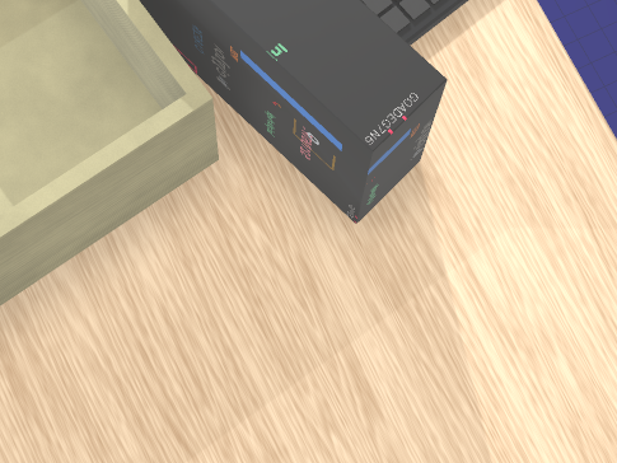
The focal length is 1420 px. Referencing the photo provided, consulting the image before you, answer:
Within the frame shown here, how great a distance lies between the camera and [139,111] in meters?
0.984

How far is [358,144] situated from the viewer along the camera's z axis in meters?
0.829

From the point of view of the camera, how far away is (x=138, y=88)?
98.8cm

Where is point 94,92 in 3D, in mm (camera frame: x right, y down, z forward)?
(-147, -96, 986)

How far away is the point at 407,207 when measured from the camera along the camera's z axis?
3.196ft

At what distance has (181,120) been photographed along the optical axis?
86.2 centimetres

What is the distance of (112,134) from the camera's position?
979mm

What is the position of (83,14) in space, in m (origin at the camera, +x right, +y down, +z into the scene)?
(-0.157, -0.152, 1.001)

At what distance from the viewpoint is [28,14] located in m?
1.000

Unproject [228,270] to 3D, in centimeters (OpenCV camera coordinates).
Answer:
(-5.4, 2.6, 95.9)

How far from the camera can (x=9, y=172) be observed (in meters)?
0.970

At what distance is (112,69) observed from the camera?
0.991 meters
